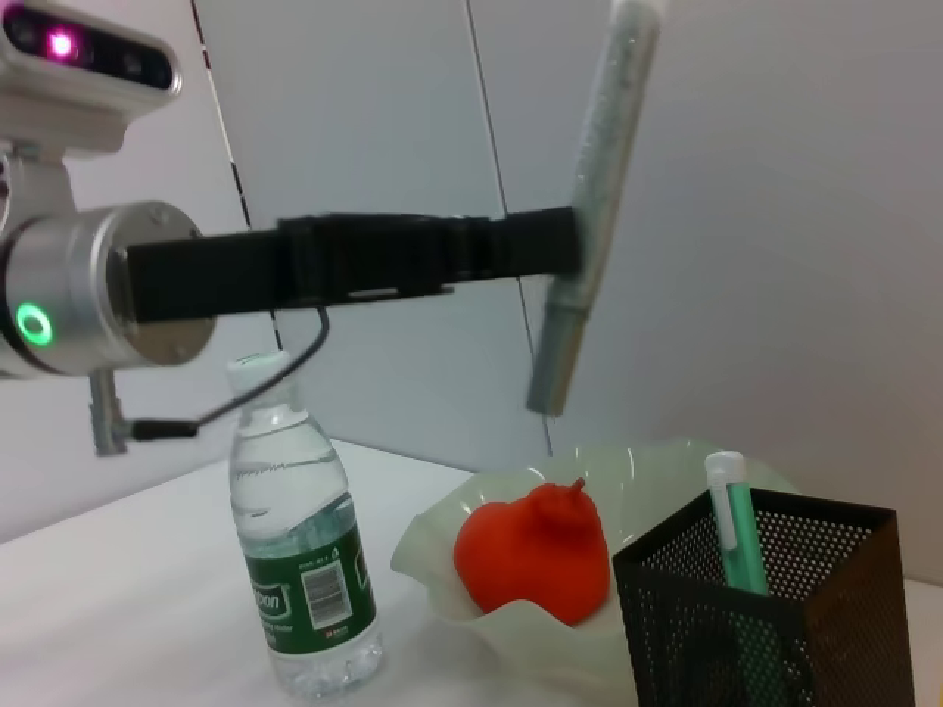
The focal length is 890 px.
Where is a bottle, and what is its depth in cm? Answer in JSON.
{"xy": [292, 507], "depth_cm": 44.3}
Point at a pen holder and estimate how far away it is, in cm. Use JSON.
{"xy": [822, 641], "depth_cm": 26.9}
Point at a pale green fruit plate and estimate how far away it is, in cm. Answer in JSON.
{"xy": [637, 485], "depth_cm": 56.3}
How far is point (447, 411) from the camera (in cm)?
75.6
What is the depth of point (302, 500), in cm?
44.5
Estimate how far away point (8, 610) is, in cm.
65.4
